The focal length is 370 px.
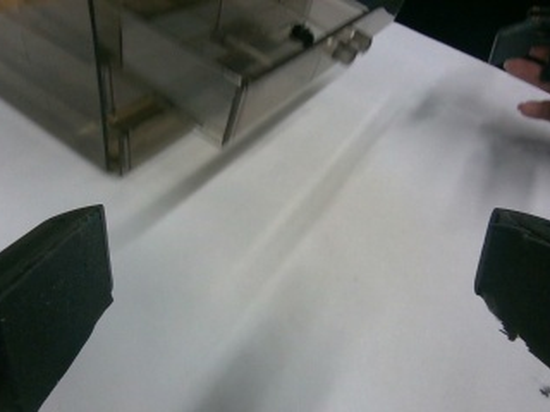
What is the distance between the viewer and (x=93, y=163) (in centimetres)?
21.9

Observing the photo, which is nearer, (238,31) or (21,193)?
(21,193)

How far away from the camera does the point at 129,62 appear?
0.532ft

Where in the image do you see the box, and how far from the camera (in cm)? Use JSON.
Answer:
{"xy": [152, 78], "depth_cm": 16.0}

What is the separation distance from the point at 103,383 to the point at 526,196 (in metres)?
0.334

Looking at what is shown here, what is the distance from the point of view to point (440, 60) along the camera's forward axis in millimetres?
458

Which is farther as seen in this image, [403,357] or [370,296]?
[370,296]

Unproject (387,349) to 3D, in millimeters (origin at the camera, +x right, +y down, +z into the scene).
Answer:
(57, 73, 191)

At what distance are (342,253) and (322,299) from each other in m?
0.037

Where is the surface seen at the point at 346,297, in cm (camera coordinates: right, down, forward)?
(3.9, 5.0, 20.5)

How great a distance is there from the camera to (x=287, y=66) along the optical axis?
0.525ft

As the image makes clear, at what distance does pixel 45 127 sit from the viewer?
0.738 ft

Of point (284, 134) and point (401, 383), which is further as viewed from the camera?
point (284, 134)

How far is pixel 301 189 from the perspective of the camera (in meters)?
0.253

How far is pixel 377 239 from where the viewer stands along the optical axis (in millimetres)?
240

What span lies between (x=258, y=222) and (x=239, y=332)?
0.228 feet

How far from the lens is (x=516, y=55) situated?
0.303m
